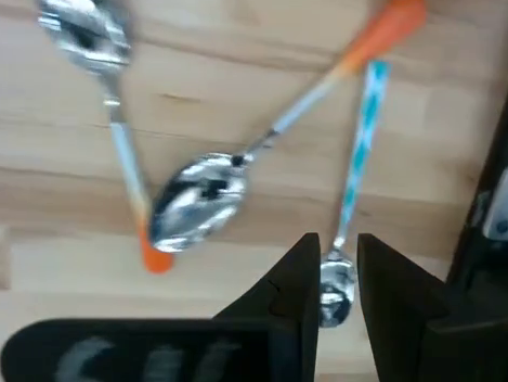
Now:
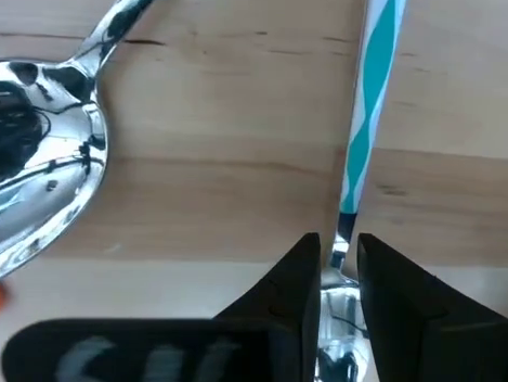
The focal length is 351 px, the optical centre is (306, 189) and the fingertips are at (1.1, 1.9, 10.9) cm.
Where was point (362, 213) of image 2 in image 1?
[349, 224]
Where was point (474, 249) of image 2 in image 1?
[403, 246]
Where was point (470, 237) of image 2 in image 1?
[401, 239]
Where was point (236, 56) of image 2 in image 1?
[301, 153]
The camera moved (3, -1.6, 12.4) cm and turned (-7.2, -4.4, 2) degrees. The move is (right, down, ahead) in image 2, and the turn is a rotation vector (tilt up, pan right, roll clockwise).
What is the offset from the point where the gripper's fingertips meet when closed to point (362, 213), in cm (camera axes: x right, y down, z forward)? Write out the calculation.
Same point in image 1: (349, 224)
Lens distortion: small
With the camera's turn undone = (349, 224) rotated by (7.2, 4.4, -2) degrees = (377, 178)
Disparity in y = 178 - 213 = -35 px
Pixels from centre = 178 - 189 = -11 px
Depth = (focal length * move down - pixels from centre * move ahead) / disparity = (351 * (-1.6) - (-11) * 12.4) / (-35) = (-561.6 - (-136.4)) / (-35) = -425.2 / (-35) = 12.1 cm
Right of the camera = (x - centre x) * depth / focal length = (362 - 306) * 12.1 / 351 = 1.9 cm
Down from the camera = (y - centre y) * depth / focal length = (213 - 189) * 12.1 / 351 = 0.8 cm
Offset = (right, down, depth) - fingertips = (1.9, 0.8, 12.1) - (1.1, 1.9, 10.9) = (0.8, -1.1, 1.2) cm
Would the fingertips close on that exact spot? no
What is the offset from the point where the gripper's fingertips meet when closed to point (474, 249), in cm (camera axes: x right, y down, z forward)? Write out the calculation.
Same point in image 1: (403, 246)
Lens distortion: small
With the camera's turn undone = (403, 246) rotated by (7.2, 4.4, -2) degrees = (433, 198)
Disparity in y = 198 - 249 = -51 px
Pixels from centre = 198 - 189 = 9 px
Depth = (focal length * move down - pixels from centre * move ahead) / disparity = (351 * (-1.6) - 9 * 12.4) / (-51) = (-561.6 - 111.6) / (-51) = -673.2 / (-51) = 13.2 cm
Right of the camera = (x - centre x) * depth / focal length = (474 - 306) * 13.2 / 351 = 6.3 cm
Down from the camera = (y - centre y) * depth / focal length = (249 - 189) * 13.2 / 351 = 2.3 cm
Offset = (right, down, depth) - fingertips = (6.3, 2.3, 13.2) - (1.1, 1.9, 10.9) = (5.2, 0.4, 2.3) cm
Would the fingertips close on that exact spot? no
